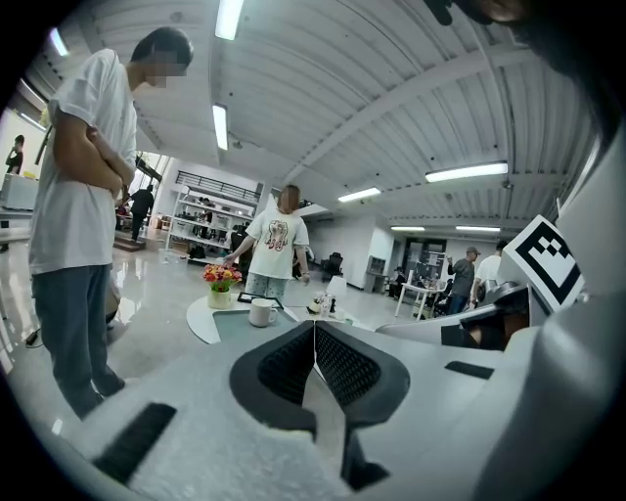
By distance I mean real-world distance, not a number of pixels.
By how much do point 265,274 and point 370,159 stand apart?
8.753ft

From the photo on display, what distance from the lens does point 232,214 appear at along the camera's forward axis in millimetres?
3238

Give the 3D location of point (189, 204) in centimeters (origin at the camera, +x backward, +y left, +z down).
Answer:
(-281.0, 292.0, -102.4)

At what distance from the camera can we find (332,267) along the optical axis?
526.5 cm

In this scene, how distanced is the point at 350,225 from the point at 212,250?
468.1 centimetres

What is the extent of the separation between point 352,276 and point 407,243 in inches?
111.55

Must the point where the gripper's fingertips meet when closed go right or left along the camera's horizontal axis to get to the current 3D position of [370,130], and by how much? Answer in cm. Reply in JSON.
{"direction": "right", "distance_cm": 82.2}

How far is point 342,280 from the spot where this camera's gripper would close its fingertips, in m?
1.395

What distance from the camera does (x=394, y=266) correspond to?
5.499m

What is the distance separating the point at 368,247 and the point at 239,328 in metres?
4.987

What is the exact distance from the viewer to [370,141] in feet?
6.370

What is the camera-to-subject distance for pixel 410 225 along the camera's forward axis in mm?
4540

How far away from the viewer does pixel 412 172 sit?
7.704 feet

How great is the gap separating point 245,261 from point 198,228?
193.3cm

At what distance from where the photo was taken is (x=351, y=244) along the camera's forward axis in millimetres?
5353

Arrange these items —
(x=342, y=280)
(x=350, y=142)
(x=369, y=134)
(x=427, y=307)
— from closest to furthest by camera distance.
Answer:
(x=342, y=280) < (x=369, y=134) < (x=350, y=142) < (x=427, y=307)

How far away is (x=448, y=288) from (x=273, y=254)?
14.016 ft

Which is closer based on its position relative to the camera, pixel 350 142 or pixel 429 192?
pixel 350 142

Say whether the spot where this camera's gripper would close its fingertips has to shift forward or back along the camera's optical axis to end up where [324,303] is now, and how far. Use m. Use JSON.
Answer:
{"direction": "forward", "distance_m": 1.160}

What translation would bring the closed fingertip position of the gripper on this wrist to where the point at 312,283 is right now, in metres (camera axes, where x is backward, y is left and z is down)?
(-4.269, 0.023, 1.006)

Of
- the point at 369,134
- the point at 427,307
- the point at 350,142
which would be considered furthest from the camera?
the point at 427,307

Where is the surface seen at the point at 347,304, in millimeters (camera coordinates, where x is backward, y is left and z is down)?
(-3136, -776, 1268)

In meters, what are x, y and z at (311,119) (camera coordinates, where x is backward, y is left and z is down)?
(-1.784, 0.022, -1.912)

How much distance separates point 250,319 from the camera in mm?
520

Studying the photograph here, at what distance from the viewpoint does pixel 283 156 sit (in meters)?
2.852

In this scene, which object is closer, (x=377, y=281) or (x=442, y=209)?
(x=442, y=209)

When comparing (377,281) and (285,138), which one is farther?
(377,281)
